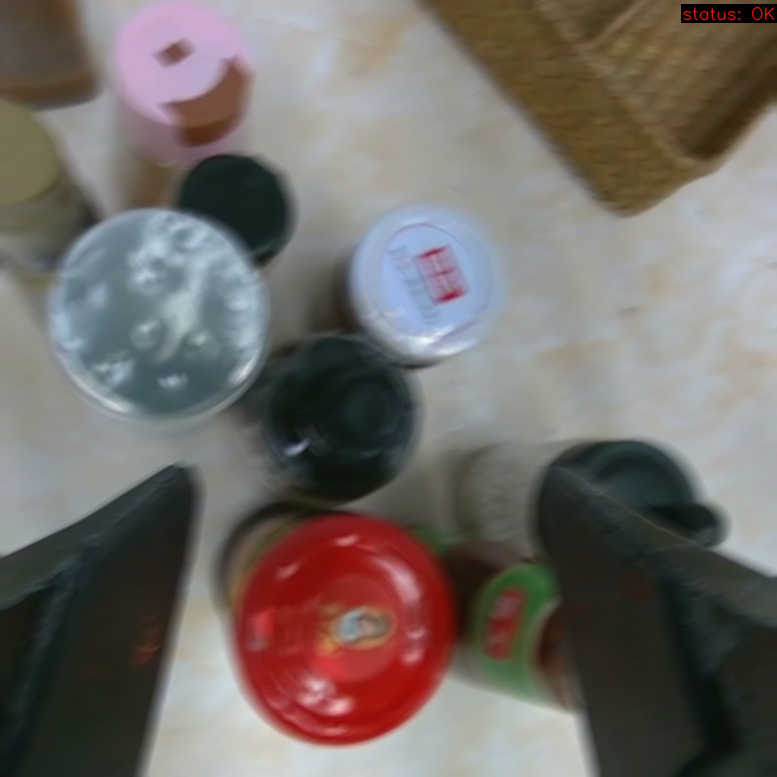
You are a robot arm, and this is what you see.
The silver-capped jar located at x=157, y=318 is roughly 5.5 centimetres across.
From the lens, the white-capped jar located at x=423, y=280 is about 26.3 centimetres away.
